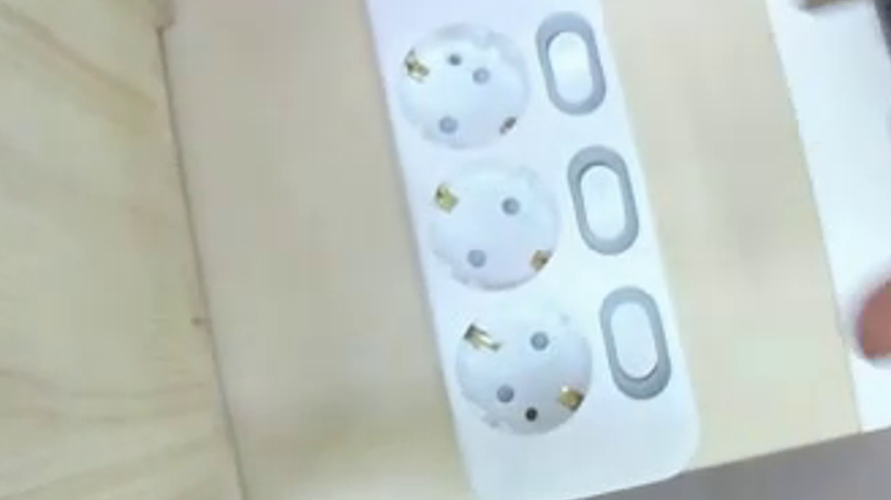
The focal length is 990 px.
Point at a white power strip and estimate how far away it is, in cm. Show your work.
Location: (566, 376)
Edges: (413, 232), (646, 179)
Size in the image = sqrt((646 - 413)**2 + (232 - 179)**2) = 239 px
Actual size ~ 7.0 cm
Distance from the camera = focal length * actual size / size in the image = 990 * 7.0 / 239 = 29.0 cm
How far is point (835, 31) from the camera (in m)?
0.324
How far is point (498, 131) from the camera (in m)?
0.285
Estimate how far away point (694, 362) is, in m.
0.319
